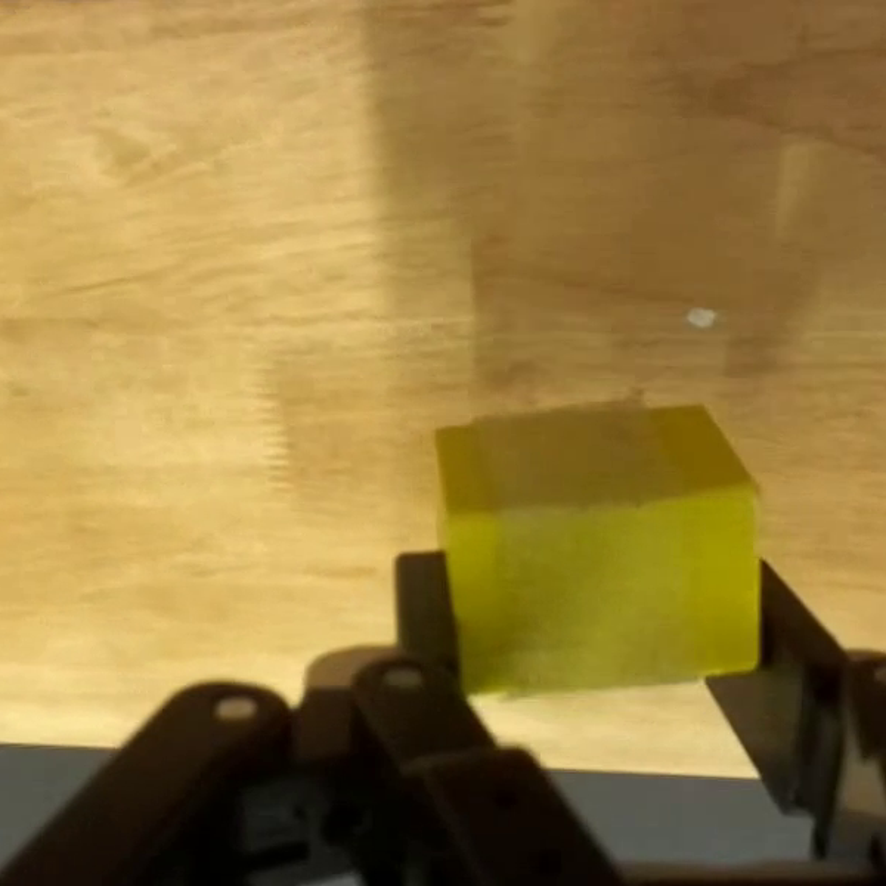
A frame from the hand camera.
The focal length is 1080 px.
open gripper how much for the yellow block, in centimeters? Reply in plain English.
Answer: Roughly 4.1 centimetres.
Distance of the yellow block from the lens, in centimeters? Reply in plain English.
Answer: The camera is 14.4 centimetres from the yellow block.
